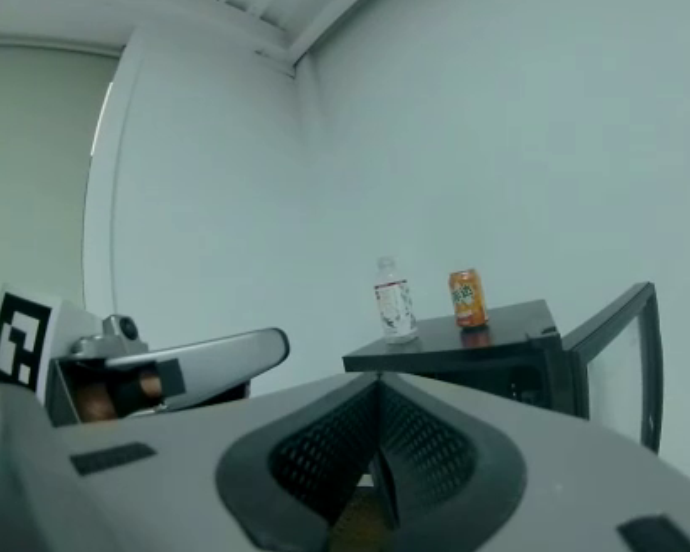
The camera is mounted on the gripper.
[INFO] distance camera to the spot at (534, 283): 70.0 cm
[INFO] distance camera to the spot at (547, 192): 63.3 cm
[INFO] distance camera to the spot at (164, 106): 88.4 cm
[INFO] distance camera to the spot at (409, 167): 98.4 cm
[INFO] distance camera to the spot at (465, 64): 74.9 cm
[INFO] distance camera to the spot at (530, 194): 67.2 cm
